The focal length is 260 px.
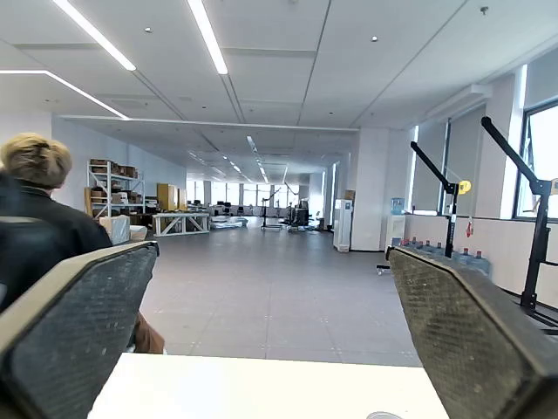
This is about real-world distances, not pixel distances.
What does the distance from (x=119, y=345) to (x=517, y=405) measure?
9.2 centimetres

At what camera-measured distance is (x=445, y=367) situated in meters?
0.067

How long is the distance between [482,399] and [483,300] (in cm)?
2.0

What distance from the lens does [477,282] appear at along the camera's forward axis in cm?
6.2

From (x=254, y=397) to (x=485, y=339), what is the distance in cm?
36.8

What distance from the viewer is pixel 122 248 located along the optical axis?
0.080 metres

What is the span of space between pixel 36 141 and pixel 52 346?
1118mm

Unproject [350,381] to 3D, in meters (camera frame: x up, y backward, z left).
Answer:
(-0.226, -0.395, -0.106)

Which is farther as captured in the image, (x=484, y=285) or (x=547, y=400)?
(x=484, y=285)

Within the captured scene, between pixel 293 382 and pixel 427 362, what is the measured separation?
362 millimetres

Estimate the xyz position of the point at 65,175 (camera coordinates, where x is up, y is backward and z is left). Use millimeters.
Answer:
(182, -900, 723)

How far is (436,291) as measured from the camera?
7.2 cm

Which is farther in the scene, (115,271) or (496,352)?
(115,271)

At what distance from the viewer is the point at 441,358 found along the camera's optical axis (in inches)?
2.72

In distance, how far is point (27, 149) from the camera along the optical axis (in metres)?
0.827

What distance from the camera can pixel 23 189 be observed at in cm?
82.6

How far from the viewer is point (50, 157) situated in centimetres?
85.7

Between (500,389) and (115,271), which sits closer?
(500,389)

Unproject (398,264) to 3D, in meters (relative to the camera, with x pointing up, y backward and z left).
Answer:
(-0.012, -0.093, -0.042)

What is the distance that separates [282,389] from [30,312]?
1.275 feet

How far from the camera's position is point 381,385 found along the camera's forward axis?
1.277 ft
